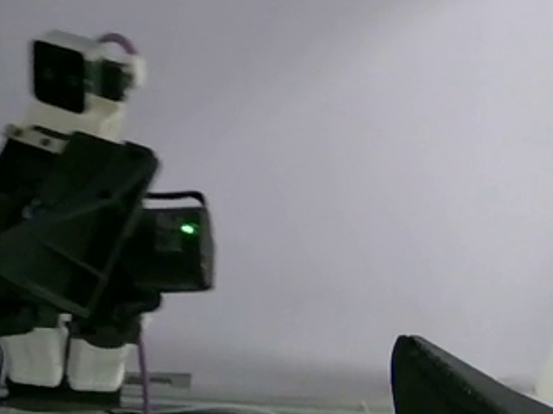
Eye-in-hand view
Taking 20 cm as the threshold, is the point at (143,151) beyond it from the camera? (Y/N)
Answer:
Y
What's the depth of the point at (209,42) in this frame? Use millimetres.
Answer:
808 mm
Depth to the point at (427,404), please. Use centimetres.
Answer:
12.3 cm
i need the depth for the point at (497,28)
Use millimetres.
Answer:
901 mm
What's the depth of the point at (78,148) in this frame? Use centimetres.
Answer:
40.4 cm
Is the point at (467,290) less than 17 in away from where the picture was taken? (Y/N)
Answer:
N
